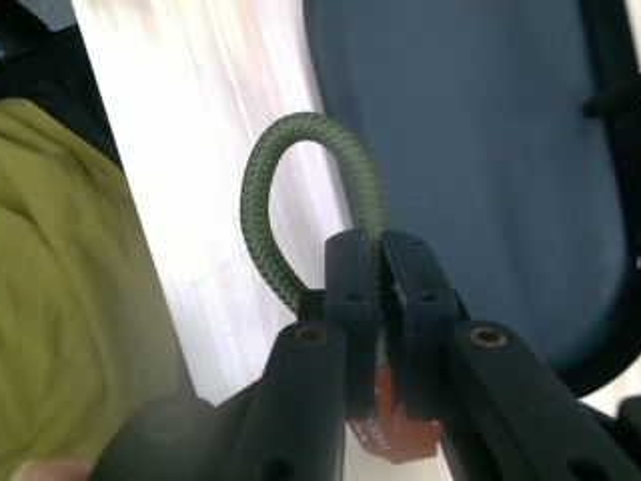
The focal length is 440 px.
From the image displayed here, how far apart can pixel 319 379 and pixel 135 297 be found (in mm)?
302

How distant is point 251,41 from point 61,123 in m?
0.200

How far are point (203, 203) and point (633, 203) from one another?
24.6 cm

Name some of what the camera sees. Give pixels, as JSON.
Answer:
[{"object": "red tag", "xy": [399, 425]}]

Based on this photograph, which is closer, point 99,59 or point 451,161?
point 451,161

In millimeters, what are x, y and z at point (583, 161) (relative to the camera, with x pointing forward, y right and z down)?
(238, 148, -44)

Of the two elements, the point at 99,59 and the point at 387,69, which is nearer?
the point at 387,69

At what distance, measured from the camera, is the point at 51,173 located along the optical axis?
0.317 m

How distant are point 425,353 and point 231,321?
21.2 cm

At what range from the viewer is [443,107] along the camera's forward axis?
0.807 ft

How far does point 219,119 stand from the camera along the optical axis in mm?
263

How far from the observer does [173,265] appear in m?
0.275

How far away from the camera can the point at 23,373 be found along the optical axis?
30.6 centimetres

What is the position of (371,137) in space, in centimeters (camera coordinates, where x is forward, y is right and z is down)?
(25.2, 3.0, -6.0)

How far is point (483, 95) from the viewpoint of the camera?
242mm

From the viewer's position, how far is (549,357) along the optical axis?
251 millimetres

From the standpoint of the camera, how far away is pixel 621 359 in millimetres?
223
